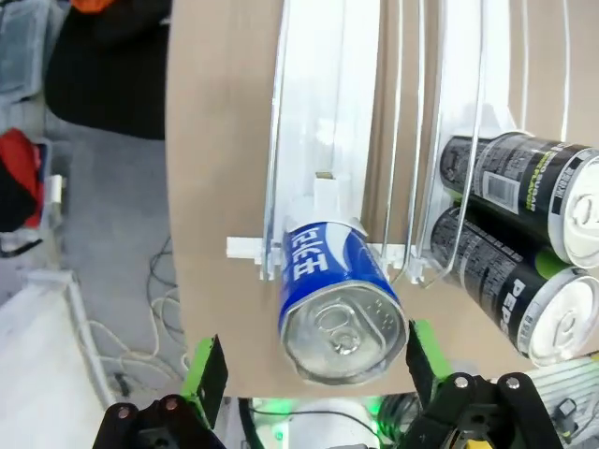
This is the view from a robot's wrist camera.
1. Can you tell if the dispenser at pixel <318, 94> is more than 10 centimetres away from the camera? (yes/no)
Yes
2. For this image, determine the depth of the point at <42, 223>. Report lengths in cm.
~100.0 centimetres
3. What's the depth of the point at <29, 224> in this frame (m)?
~0.961 metres
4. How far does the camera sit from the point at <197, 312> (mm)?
~284 millimetres
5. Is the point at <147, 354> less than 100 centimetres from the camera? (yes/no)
No
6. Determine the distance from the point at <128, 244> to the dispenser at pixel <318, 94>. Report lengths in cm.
~121.2 centimetres
